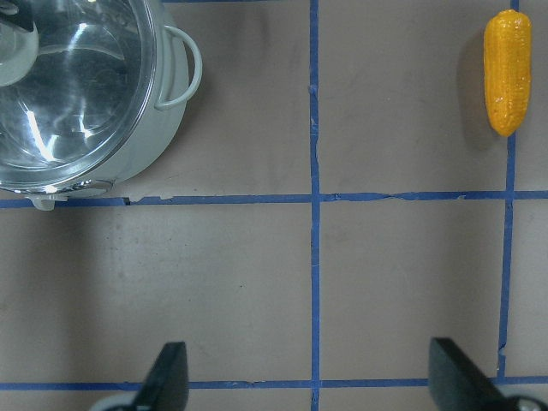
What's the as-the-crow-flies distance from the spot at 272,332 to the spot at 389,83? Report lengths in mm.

336 mm.

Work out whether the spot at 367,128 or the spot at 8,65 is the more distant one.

The spot at 367,128.

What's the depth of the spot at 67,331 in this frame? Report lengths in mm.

499 mm.

